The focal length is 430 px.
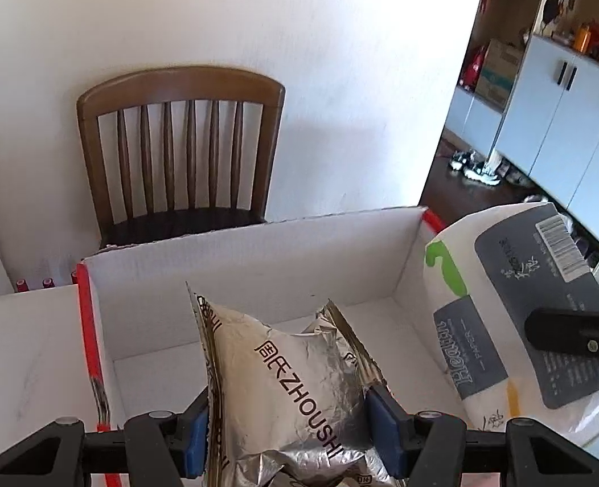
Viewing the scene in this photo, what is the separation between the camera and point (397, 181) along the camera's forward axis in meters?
1.312

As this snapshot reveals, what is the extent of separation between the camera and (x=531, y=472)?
0.210ft

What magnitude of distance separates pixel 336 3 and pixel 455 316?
920mm

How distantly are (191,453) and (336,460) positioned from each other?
4.8 cm

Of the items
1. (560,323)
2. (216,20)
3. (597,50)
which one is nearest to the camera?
(560,323)

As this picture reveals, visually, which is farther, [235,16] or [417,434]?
[235,16]

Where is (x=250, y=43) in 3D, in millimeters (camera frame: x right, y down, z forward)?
(-108, -458, 889)

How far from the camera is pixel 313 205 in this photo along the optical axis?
1.259 m

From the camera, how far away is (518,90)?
85.40 inches

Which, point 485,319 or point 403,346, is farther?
point 403,346

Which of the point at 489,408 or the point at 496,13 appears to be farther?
the point at 496,13

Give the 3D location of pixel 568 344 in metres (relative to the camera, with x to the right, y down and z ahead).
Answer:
(0.113, 0.039, 0.149)

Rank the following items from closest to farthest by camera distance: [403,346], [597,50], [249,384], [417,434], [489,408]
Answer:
[417,434]
[249,384]
[489,408]
[403,346]
[597,50]

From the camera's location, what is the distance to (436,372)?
0.356 meters

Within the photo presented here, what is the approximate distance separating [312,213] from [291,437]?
1.167 meters

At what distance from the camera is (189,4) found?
30.81 inches

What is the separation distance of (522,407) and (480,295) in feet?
0.187

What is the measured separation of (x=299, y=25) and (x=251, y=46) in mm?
122

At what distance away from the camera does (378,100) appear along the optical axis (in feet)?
3.611

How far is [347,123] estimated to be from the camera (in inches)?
44.03

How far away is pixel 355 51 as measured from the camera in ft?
3.239

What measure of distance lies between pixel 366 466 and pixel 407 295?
290 mm

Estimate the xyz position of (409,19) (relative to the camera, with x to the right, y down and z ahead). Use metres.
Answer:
(0.280, -0.584, 0.964)
